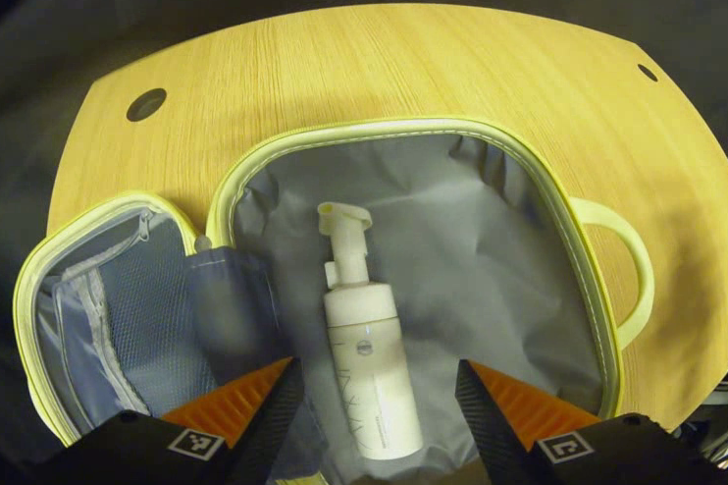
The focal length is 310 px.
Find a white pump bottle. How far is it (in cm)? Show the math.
Pixel: (366, 341)
Opposite edges: (328, 337), (399, 322)
Apparent size = sqrt((399 - 328)^2 + (337 - 322)^2) = 73 px
Actual size ≈ 4.5 cm
Distance = focal length * actual size / apparent size = 310 * 4.5 / 73 = 19.1 cm
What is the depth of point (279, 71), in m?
0.30
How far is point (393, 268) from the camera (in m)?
0.23
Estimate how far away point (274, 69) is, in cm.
29.9
